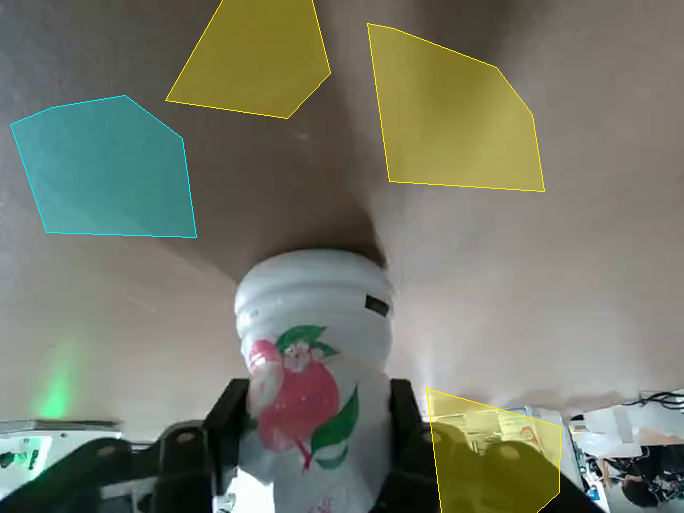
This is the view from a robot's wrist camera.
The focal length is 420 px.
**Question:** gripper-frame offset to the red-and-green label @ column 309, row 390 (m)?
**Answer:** left: 0.001 m, up: 0.017 m and back: 0.032 m

